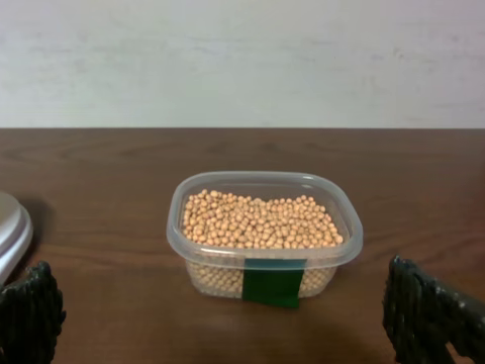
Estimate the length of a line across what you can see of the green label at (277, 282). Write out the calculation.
Actual size ≈ 4.5 cm
Endpoints: (243, 279), (299, 284)
Apparent size = √((299 − 243)² + (284 − 279)²) = 56 px
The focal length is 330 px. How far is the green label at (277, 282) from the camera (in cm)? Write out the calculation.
Depth = focal length × actual size ÷ apparent size = 330 × 4.5 ÷ 56 = 26.5 cm
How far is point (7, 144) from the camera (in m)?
0.56
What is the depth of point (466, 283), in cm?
30.2
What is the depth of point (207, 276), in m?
0.27
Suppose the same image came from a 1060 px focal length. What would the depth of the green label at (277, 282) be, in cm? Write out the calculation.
Depth = focal length × actual size ÷ apparent size = 1060 × 4.5 ÷ 56 = 85.2 cm
